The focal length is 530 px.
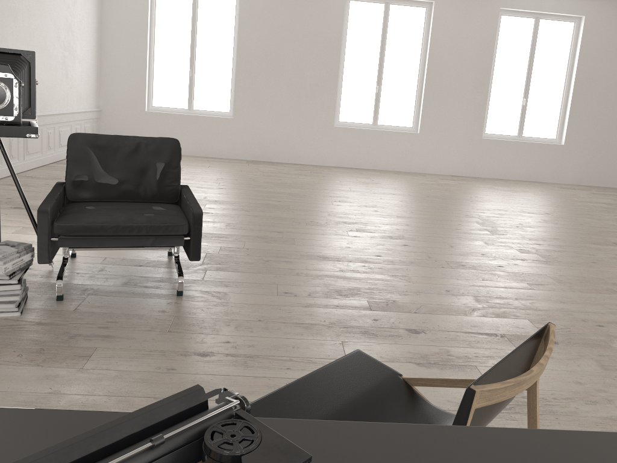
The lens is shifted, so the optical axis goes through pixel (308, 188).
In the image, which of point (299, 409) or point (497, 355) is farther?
point (497, 355)

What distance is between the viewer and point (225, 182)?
26.1 ft

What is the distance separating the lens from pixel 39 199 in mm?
5888

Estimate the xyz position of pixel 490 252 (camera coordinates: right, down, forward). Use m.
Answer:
(1.80, 0.63, 5.28)

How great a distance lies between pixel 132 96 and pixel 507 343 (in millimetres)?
9168

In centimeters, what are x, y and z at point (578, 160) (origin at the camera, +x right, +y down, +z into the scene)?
(576, -60, 1135)

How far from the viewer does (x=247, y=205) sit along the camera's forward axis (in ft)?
21.4

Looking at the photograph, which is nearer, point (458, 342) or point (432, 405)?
point (432, 405)

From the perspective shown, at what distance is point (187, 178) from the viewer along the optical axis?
805cm

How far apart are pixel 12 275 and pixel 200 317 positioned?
1075 mm

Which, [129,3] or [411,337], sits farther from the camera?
[129,3]

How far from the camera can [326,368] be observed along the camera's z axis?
1914 mm

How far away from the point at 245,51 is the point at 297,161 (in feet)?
7.96

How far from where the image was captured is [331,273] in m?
4.23

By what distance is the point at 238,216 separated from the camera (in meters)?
5.88

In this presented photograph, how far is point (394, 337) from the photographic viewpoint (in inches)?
124

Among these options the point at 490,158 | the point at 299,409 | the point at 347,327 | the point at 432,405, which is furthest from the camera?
the point at 490,158

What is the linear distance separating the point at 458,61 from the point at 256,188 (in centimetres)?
556

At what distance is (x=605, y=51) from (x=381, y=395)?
37.6ft

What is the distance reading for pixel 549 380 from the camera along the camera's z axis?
2800 mm

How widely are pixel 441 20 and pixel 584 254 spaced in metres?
6.58

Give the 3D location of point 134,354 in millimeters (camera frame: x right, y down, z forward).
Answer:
(-883, 843, 2706)

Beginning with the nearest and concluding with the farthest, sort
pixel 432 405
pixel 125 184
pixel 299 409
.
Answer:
pixel 299 409, pixel 432 405, pixel 125 184
